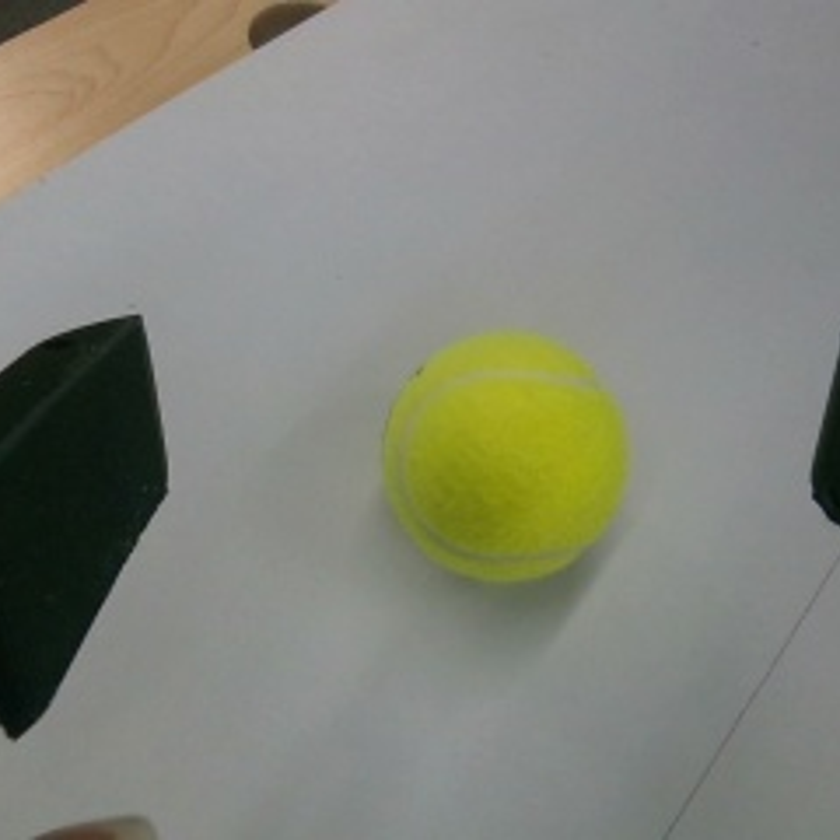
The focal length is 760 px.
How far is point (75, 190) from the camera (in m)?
0.282
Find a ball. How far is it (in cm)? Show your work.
Location: (505, 456)
Endpoints: (419, 545), (592, 371)
Apparent span = √((592 - 419)² + (545 - 371)²) = 245 px
True span ≈ 6.3 cm
Depth = focal length · true span / apparent span = 760 · 6.3 / 245 = 19.5 cm
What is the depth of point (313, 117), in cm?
31.1
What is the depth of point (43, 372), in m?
0.080
